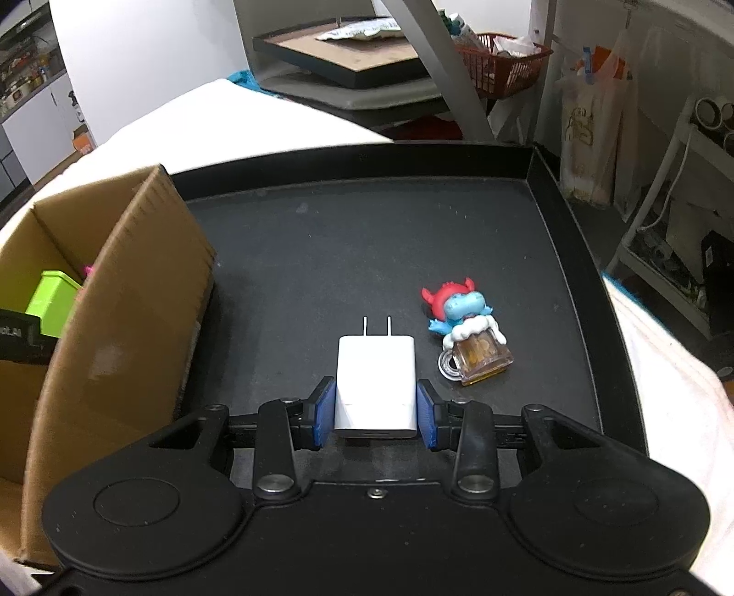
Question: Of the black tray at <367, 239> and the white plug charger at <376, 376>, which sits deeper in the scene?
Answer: The black tray is the farther one.

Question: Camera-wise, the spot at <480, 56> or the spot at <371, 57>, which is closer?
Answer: The nearer one is the spot at <480, 56>.

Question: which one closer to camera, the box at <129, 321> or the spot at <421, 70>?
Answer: The box at <129, 321>.

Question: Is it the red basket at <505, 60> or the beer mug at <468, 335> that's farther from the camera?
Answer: The red basket, it's more distant.

